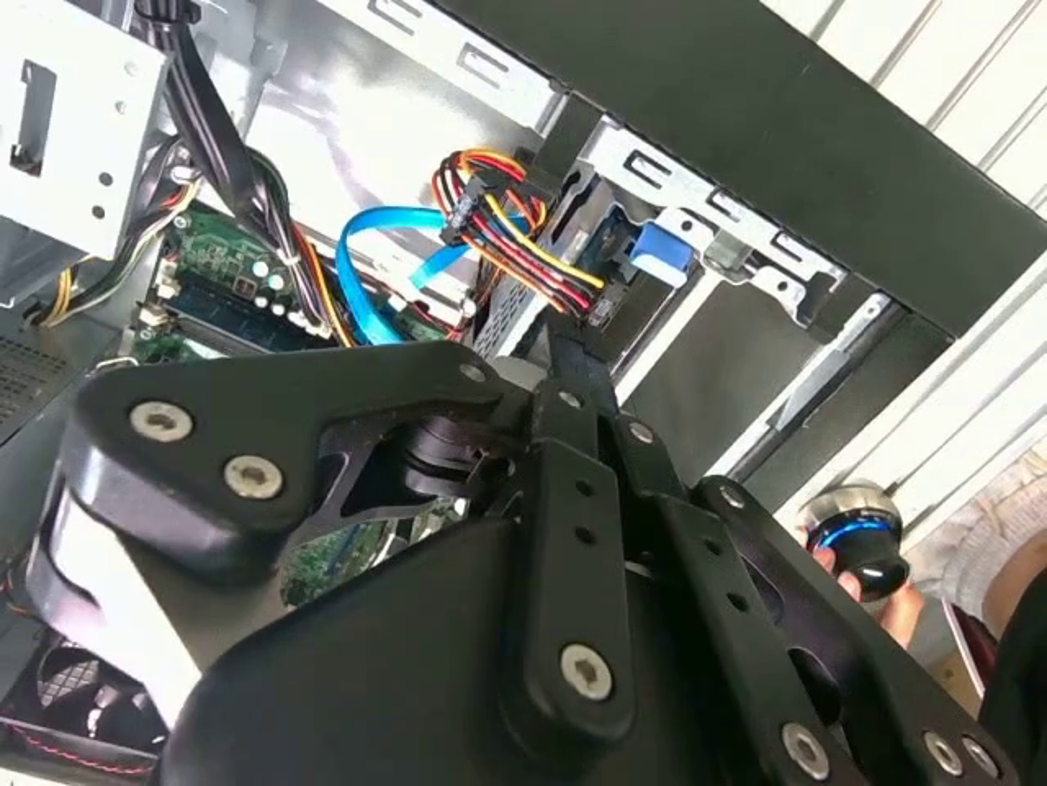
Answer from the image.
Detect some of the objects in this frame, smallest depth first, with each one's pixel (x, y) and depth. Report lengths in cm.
- blue flat cable: [368, 320], 17.7 cm
- multicolored wire bundle: [514, 252], 18.8 cm
- black cable bundle: [252, 189], 21.9 cm
- multicolored wire bundle: [316, 275], 28.1 cm
- multicolored wire bundle: [148, 228], 31.6 cm
- green circuit board: [208, 244], 32.7 cm
- black computer fan: [79, 693], 34.4 cm
- green circuit board: [149, 347], 35.4 cm
- green circuit board: [316, 567], 45.4 cm

